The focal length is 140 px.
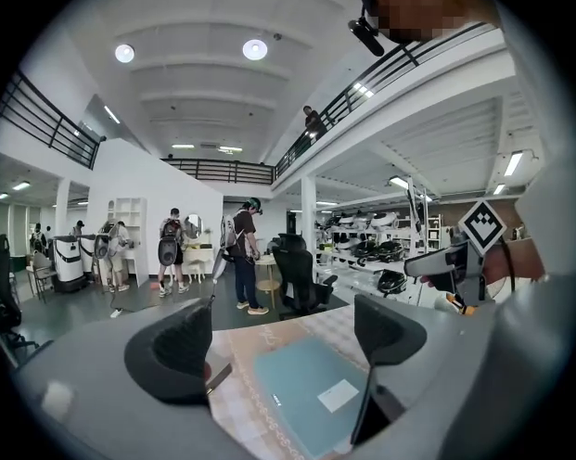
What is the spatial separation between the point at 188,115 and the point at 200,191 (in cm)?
460.6

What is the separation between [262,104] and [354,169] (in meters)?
4.538

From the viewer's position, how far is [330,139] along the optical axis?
202.1 centimetres

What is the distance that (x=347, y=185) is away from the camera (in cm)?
412.7

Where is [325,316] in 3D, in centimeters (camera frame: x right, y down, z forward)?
(19.1, 44.6, 63.9)

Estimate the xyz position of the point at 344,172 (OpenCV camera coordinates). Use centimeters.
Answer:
(150.1, -151.5, 341.0)

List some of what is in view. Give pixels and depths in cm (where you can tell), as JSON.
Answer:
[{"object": "office chair", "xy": [301, 275], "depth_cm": 127.3}, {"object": "book", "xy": [339, 396]}]

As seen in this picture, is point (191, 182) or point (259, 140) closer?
point (191, 182)

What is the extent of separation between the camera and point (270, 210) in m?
6.173

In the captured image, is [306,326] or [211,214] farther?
[211,214]

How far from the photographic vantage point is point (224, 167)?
15.087 ft

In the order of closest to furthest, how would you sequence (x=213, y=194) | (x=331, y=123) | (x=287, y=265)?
1. (x=287, y=265)
2. (x=331, y=123)
3. (x=213, y=194)

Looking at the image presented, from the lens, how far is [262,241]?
5979 millimetres

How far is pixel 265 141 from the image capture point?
252.01 inches

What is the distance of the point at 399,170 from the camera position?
111.60 inches

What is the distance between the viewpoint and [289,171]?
350.1cm

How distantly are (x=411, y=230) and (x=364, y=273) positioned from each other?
149.6 centimetres

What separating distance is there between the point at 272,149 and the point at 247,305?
6398 mm
